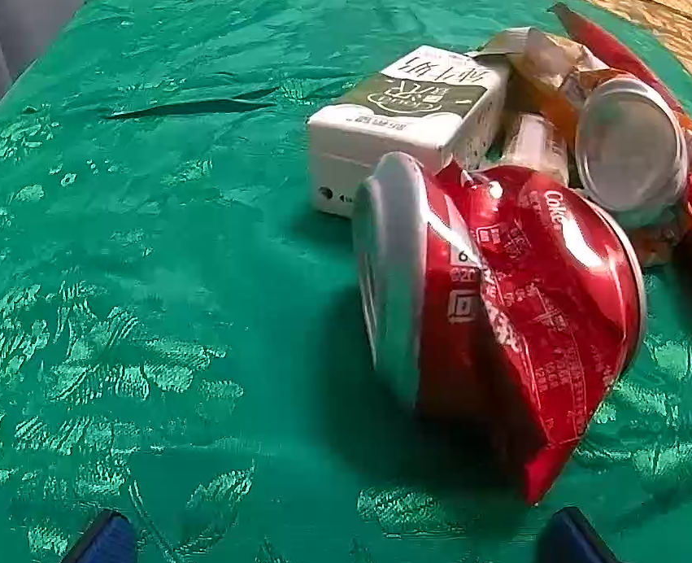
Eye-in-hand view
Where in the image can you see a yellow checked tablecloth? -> can't see any yellow checked tablecloth
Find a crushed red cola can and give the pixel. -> (x=493, y=318)
